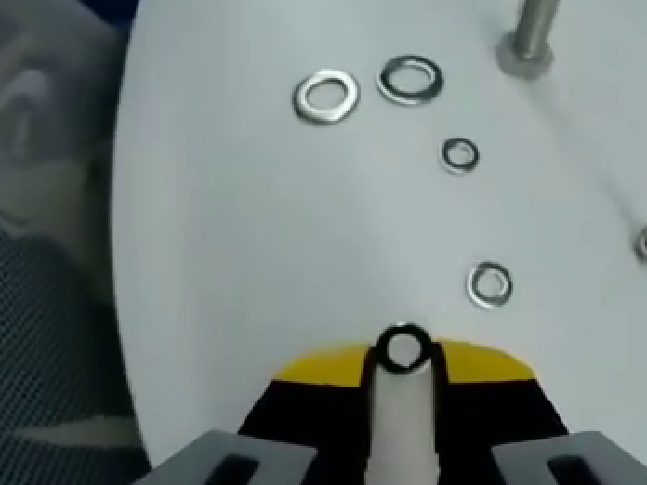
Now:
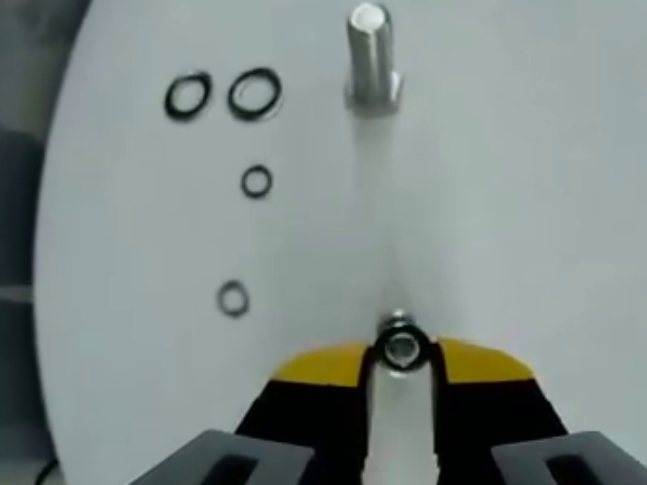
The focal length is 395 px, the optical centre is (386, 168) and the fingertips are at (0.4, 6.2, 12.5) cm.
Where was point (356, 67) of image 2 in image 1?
[524, 26]
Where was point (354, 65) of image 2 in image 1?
[522, 25]
